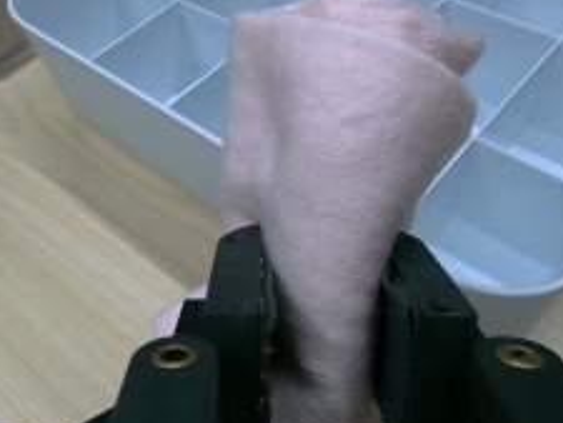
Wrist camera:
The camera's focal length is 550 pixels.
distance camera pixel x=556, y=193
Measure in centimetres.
Approximately 21.8 centimeters
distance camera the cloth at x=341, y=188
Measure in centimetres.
Approximately 8.2 centimeters
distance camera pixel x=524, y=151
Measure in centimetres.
Approximately 30.3 centimeters
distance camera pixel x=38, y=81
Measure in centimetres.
Approximately 36.9 centimeters
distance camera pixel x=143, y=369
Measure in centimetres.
Approximately 6.5 centimeters
